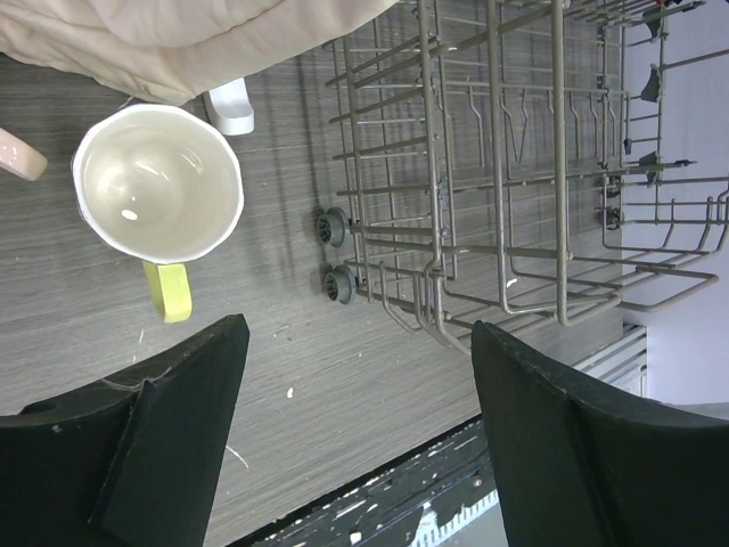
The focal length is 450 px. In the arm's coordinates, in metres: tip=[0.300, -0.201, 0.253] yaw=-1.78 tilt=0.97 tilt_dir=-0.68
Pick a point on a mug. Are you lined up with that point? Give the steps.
Mug: pixel (157, 182)
Going straight down, the gripper lands at: (192, 280)
Error right in the image ≈ -0.027 m
Error up in the image ≈ 0.071 m
Image right, in the arm's axes = (cos(yaw), sin(yaw)) = (cos(-1.78), sin(-1.78)) = (-0.208, -0.978)
Image up, in the arm's axes = (-sin(yaw), cos(yaw)) = (0.978, -0.208)
Move = error right × image right + error up × image up = -0.027 × (-0.208, -0.978) + 0.071 × (0.978, -0.208) = (0.075, 0.012) m
New position = tip + move = (0.300, -0.201) + (0.075, 0.012) = (0.375, -0.189) m
Distance to move = √(0.075² + 0.012²) = 0.076 m
Lined up (within 0.02 m)? 0.076 ≥ 0.02, so no
